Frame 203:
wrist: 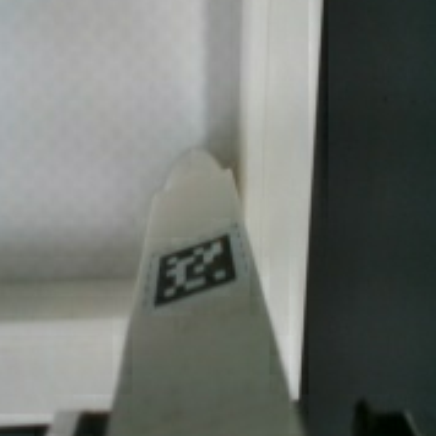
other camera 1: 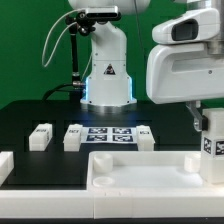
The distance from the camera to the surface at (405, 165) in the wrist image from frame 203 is 19 centimetres.
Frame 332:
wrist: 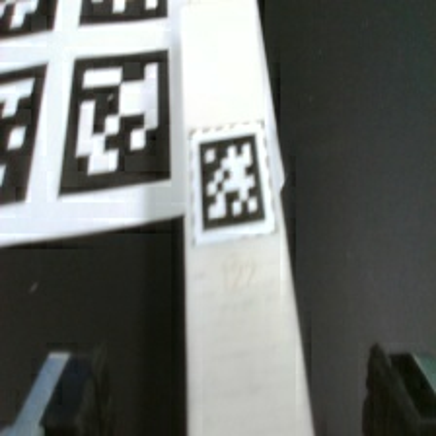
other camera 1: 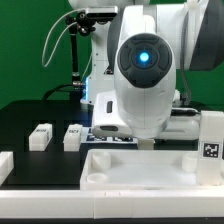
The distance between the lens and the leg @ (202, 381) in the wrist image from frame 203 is 7 centimetres.
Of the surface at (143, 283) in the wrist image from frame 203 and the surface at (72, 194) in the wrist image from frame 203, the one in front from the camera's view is the surface at (143, 283) in the wrist image from frame 203.
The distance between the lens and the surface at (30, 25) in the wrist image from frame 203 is 16 centimetres.
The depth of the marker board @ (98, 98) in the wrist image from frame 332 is 15 centimetres.
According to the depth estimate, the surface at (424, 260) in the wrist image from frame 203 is 20 centimetres from the camera.
